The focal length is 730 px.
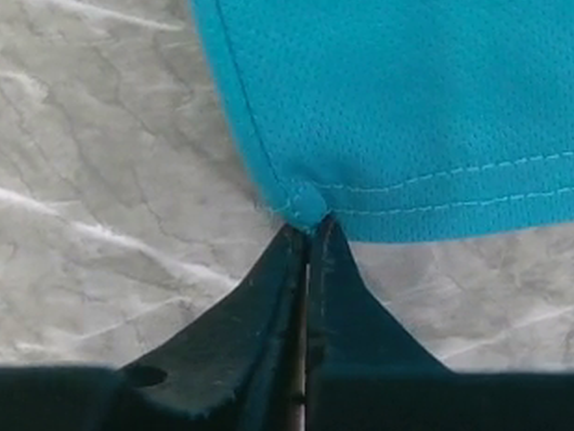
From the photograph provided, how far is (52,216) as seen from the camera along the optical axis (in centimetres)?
14.8

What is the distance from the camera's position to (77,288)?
0.526 feet

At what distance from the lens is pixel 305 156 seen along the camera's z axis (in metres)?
0.14

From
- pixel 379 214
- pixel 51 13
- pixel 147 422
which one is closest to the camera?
pixel 147 422

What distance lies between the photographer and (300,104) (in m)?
0.13

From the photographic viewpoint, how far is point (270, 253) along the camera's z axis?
124 mm

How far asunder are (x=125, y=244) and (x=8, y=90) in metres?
0.04

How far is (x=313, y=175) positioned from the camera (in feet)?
0.46

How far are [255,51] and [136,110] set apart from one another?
0.083 feet

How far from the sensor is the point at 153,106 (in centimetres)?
13.3

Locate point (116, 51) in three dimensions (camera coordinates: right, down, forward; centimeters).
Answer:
(-2.9, -2.8, 12.6)

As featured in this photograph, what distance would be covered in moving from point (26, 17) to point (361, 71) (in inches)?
2.26

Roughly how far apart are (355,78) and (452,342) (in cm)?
7.4

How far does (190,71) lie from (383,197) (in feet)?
0.15

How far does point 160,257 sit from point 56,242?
2.1 cm

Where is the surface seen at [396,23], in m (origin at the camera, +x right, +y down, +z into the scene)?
(0.019, -0.033, 0.121)

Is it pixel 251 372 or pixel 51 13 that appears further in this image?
pixel 51 13

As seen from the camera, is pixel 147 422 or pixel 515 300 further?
pixel 515 300

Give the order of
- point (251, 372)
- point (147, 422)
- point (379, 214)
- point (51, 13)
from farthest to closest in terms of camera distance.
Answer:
point (379, 214), point (51, 13), point (251, 372), point (147, 422)

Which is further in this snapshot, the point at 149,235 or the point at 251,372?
the point at 149,235

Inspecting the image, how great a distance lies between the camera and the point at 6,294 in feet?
0.53

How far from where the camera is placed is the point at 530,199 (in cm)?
14.2

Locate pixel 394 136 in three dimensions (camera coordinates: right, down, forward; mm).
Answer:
(20, -15, 135)
